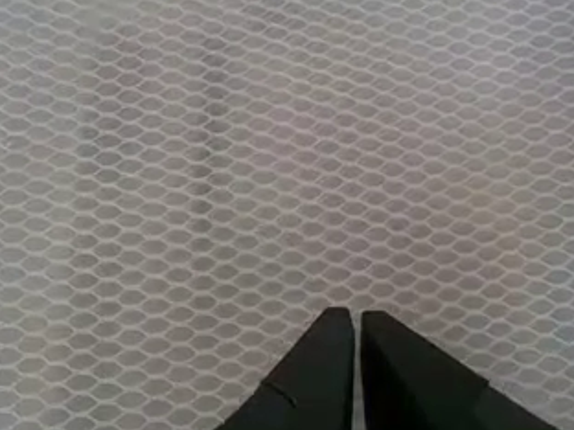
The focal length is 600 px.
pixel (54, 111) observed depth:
12.3 centimetres
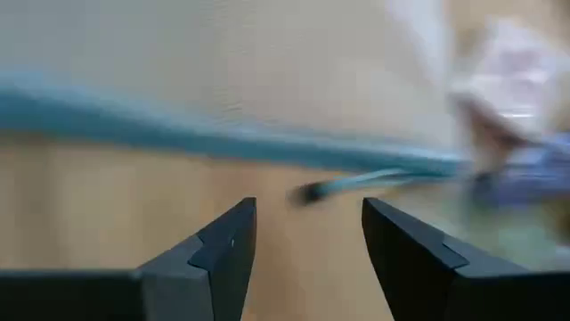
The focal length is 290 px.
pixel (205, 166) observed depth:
16.9 centimetres
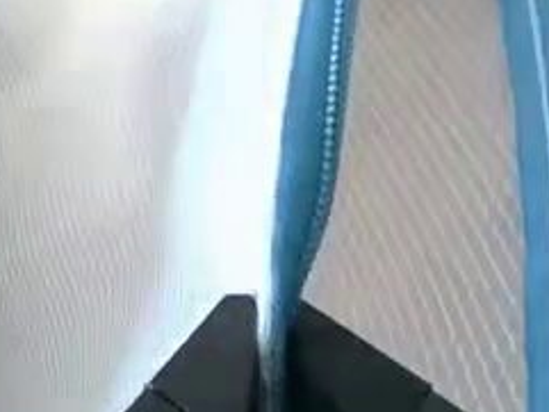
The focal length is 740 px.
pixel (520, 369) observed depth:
16.4 centimetres
